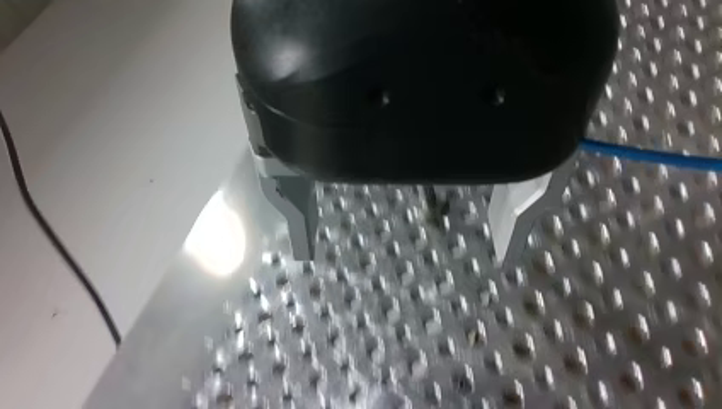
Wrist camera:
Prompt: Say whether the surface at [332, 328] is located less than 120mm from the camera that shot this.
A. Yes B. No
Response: B. No

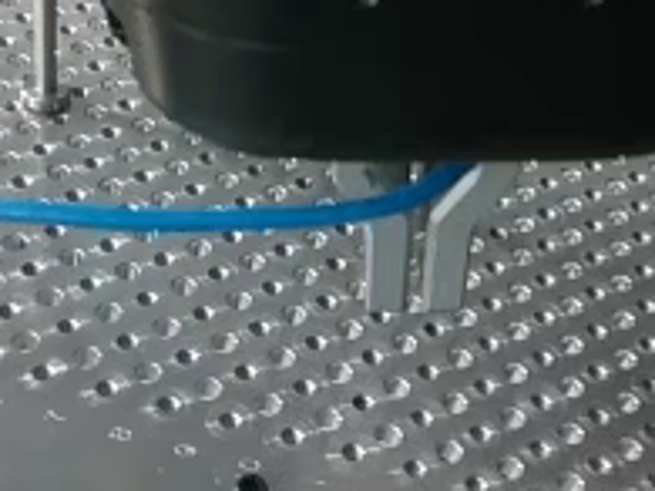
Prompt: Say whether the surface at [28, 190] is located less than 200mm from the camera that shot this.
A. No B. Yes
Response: A. No

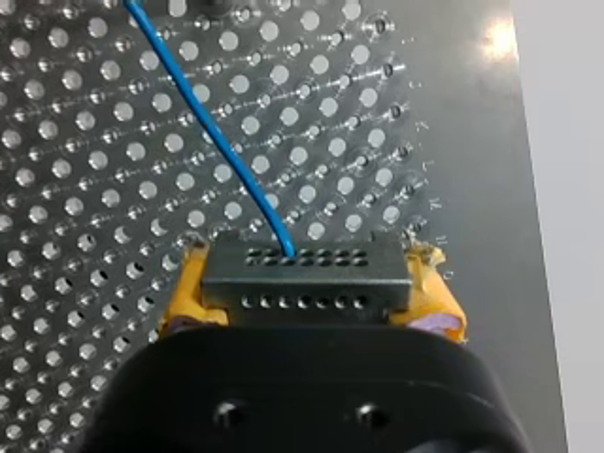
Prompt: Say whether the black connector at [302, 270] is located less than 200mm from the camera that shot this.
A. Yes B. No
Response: A. Yes

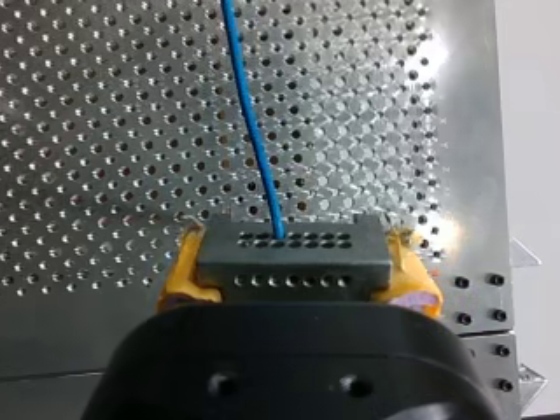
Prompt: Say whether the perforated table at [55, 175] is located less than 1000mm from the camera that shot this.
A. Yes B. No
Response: A. Yes

